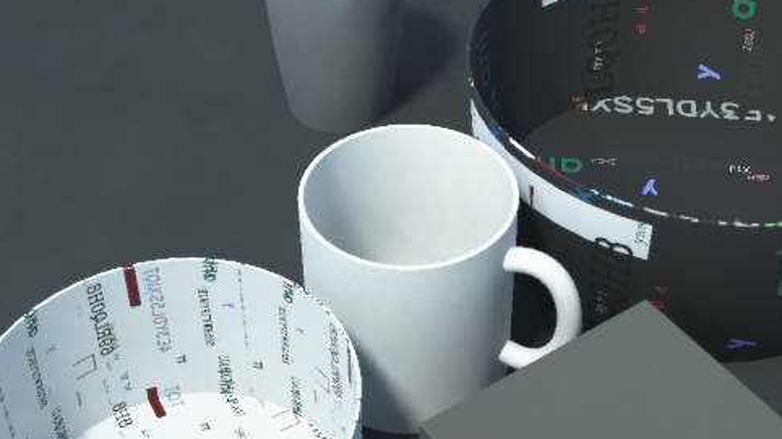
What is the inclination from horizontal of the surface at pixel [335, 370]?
89°
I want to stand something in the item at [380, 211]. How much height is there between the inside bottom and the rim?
87 mm
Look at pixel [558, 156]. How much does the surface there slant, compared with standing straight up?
90°
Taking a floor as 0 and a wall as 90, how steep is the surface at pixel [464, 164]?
90°
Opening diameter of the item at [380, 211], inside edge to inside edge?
84 mm
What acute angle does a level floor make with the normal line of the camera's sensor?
42°
